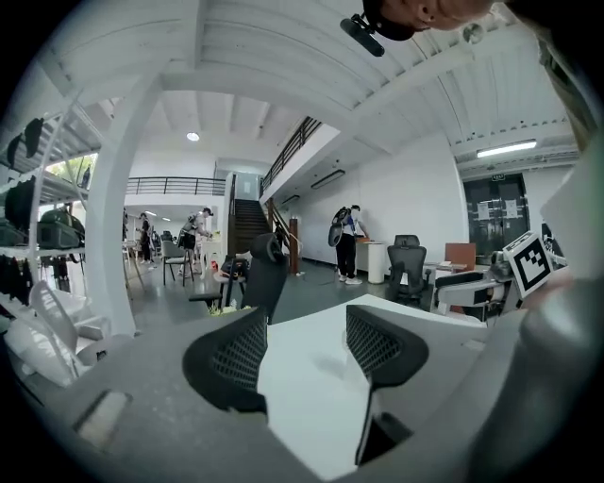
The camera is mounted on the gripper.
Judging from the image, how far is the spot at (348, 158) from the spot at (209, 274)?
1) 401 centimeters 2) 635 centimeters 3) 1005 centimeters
1) 401 centimeters

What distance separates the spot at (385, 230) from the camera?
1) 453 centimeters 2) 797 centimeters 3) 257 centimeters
3) 257 centimeters

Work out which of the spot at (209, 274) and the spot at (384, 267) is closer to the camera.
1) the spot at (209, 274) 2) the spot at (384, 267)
2) the spot at (384, 267)

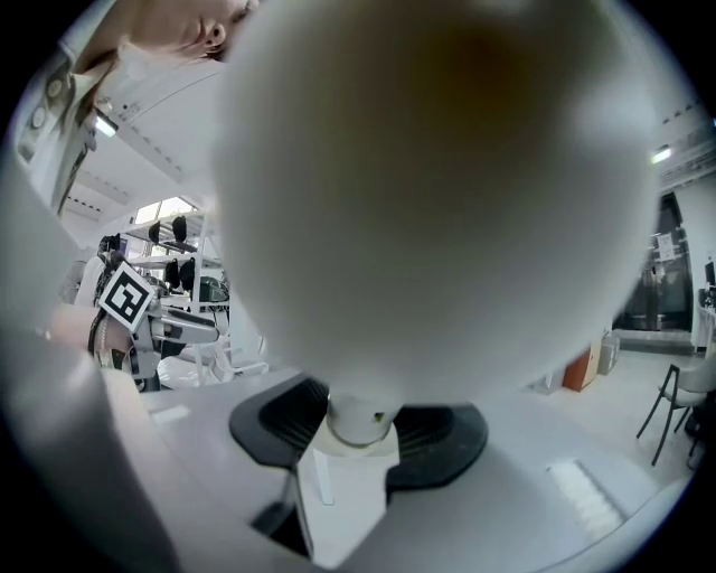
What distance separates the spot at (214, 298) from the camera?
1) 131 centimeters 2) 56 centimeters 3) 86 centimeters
1) 131 centimeters

